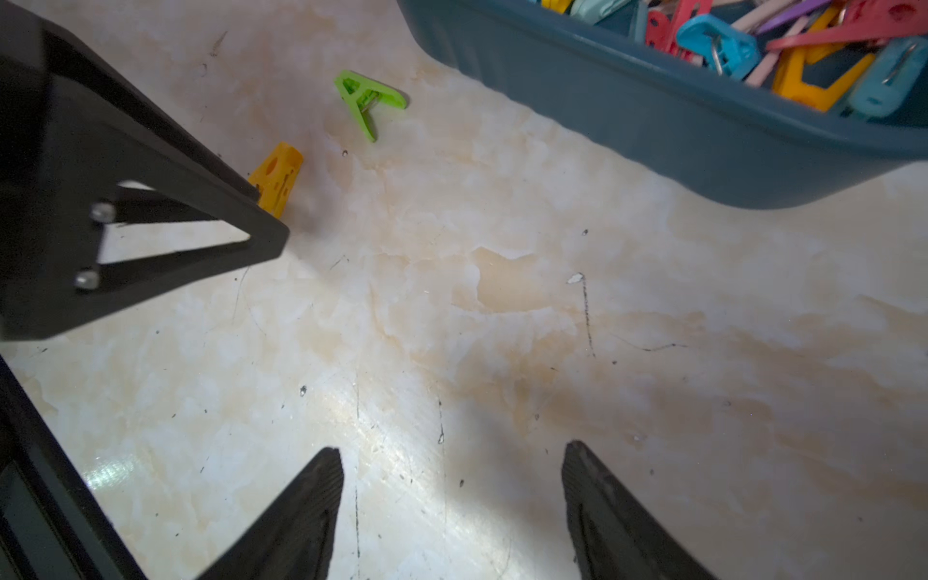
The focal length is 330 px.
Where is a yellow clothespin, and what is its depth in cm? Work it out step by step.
Location: (275, 174)
Edges: (255, 170), (292, 185)
Size in pixels = √((292 - 255)² + (185 - 170)²) = 40 px
Real size ≈ 2.2 cm
Depth = focal length × real size / size in pixels = 330 × 2.2 / 40 = 18.2 cm
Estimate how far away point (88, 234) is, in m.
0.093
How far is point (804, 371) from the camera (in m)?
0.127
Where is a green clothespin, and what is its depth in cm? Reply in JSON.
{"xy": [362, 91], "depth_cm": 18.7}
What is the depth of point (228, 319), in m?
0.188
